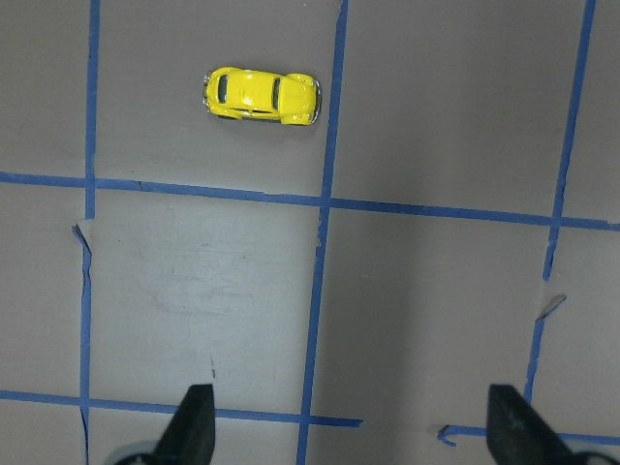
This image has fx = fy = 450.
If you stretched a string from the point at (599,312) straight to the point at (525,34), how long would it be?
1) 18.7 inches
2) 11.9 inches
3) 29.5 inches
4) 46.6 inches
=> 2)
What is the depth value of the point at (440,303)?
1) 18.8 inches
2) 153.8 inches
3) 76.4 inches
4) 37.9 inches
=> 1)
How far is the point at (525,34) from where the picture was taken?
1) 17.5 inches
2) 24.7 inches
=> 1)
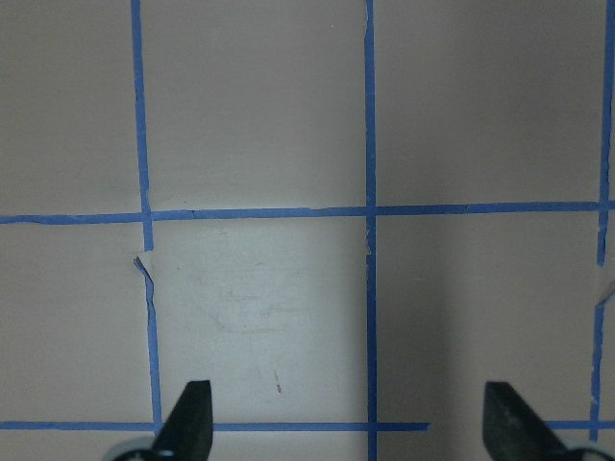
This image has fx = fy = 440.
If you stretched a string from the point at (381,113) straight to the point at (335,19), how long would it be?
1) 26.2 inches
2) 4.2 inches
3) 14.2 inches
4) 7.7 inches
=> 2)
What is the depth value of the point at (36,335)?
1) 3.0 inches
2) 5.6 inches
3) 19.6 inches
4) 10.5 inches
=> 3)
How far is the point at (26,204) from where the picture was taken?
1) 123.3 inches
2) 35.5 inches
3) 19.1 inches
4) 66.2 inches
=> 3)
